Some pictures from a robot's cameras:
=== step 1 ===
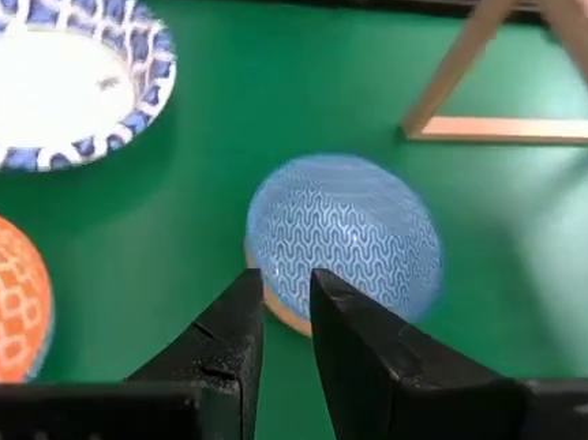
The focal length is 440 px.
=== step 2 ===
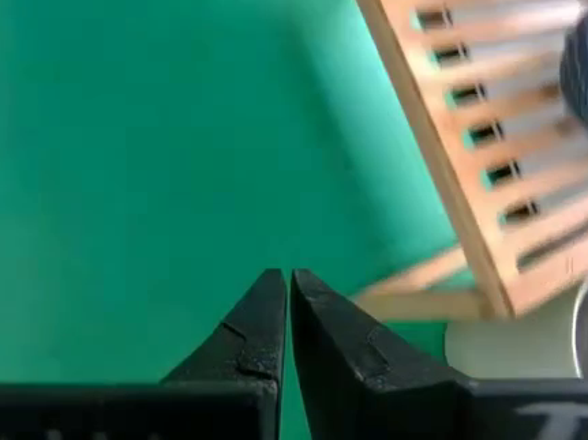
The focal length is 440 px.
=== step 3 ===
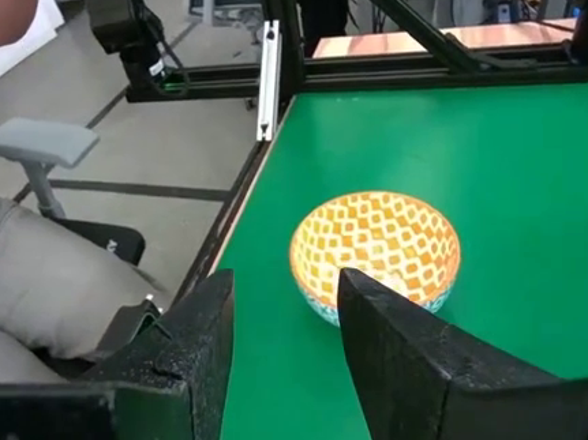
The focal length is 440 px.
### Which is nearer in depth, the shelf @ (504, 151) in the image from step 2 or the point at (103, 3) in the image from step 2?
shelf @ (504, 151) in the image from step 2

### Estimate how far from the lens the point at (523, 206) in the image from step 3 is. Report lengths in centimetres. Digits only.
40.6

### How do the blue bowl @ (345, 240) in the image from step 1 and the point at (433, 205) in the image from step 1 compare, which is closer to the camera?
blue bowl @ (345, 240) in the image from step 1

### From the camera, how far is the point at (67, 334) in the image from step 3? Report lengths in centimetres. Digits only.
67.8

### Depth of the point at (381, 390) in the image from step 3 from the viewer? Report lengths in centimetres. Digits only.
8.5

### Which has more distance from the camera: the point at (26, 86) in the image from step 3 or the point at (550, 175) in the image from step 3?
point at (26, 86) in the image from step 3

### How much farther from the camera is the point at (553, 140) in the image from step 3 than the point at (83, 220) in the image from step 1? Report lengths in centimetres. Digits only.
17.9

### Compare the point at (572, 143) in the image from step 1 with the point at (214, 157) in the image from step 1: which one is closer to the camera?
point at (214, 157) in the image from step 1

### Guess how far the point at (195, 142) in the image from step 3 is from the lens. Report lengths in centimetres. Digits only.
206.7

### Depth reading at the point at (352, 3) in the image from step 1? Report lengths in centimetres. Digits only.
46.3

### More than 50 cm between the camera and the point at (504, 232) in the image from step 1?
No.

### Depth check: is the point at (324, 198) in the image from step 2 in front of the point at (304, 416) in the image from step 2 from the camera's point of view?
No.

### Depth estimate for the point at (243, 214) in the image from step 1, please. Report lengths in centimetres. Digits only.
31.6

